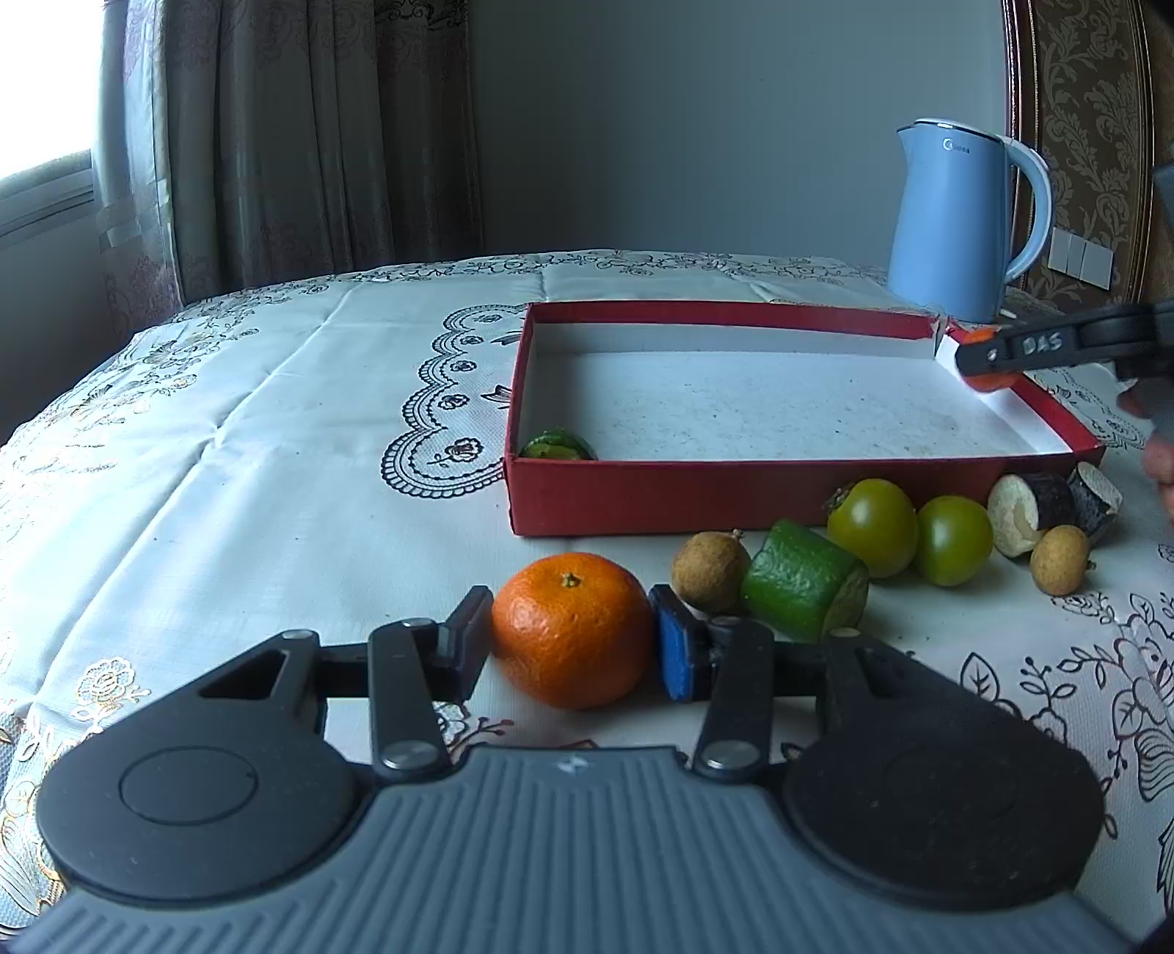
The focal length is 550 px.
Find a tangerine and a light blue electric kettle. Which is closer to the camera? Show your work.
Tangerine: pixel (572, 621), depth ≈ 12.7 cm
Light blue electric kettle: pixel (952, 243), depth ≈ 46.2 cm
Compare the depths: 12.7 < 46.2
Answer: tangerine
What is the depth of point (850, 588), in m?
0.144
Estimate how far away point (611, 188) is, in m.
1.160
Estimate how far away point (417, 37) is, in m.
0.909
